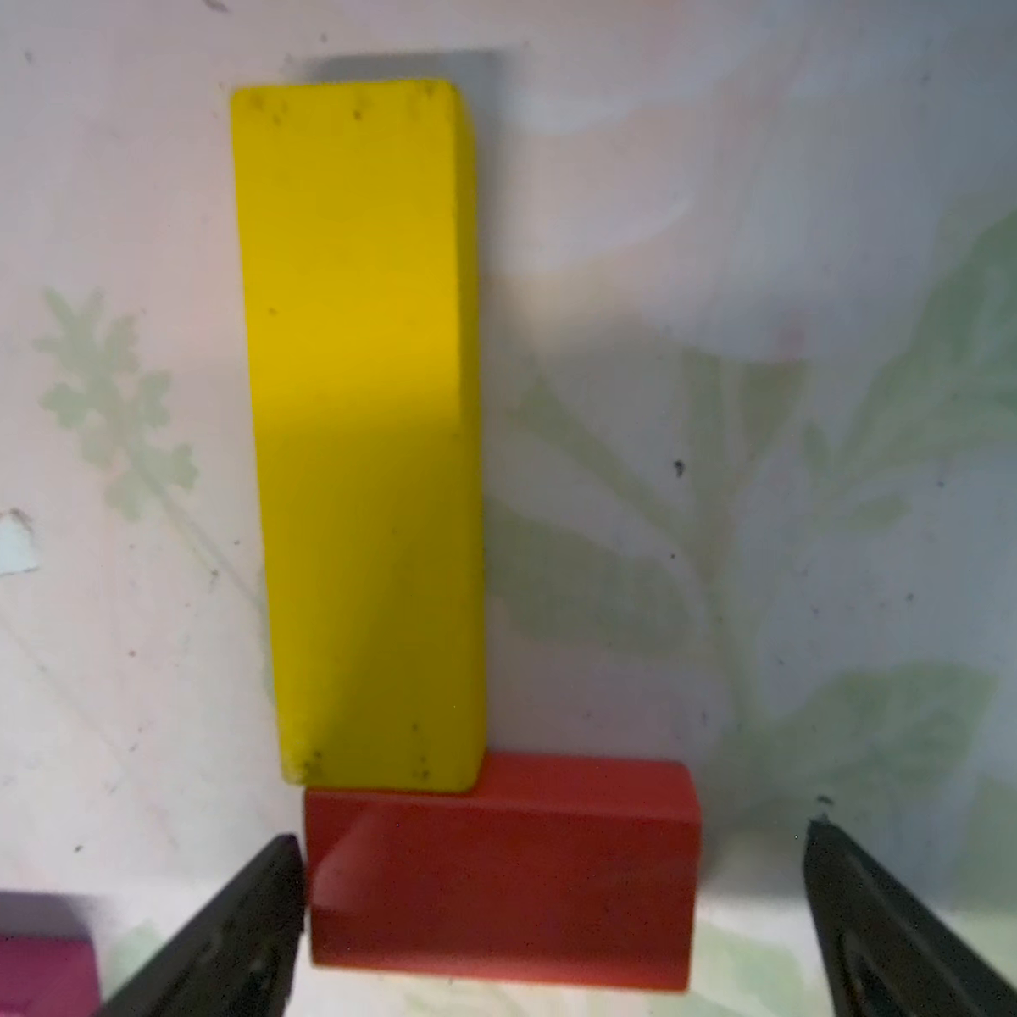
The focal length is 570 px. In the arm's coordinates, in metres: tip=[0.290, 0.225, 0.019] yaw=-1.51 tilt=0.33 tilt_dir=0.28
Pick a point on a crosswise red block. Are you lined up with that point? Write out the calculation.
Crosswise red block: at (502, 881)
Going straight down, the gripper lands at: (539, 847)
Gap right in the image: about -0.004 m
Gap up in the image: about 0.001 m
Image right, in the arm's axes = (cos(yaw), sin(yaw)) = (cos(-1.51), sin(-1.51)) = (0.061, -0.998)
Image up, in the arm's axes = (-sin(yaw), cos(yaw)) = (0.998, 0.061)
Move = gap right * image right + gap up * image up = -0.004 * (0.061, -0.998) + 0.001 * (0.998, 0.061) = (0.001, 0.004) m
Goal = tip + move = (0.290, 0.225) + (0.001, 0.004) = (0.291, 0.229) m
Length of the move = sqrt(0.001^2 + 0.004^2) = 0.004 m
Lined up (within 0.02 m)? 0.004 < 0.02, so yes
